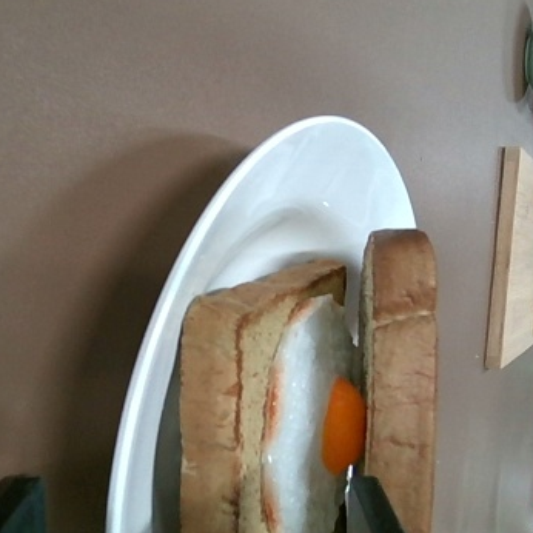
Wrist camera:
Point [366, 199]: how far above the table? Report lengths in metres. 0.027 m
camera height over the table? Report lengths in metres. 0.120 m
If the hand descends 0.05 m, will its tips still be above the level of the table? no
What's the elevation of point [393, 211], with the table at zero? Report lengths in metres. 0.031 m
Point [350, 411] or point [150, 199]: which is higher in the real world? point [350, 411]
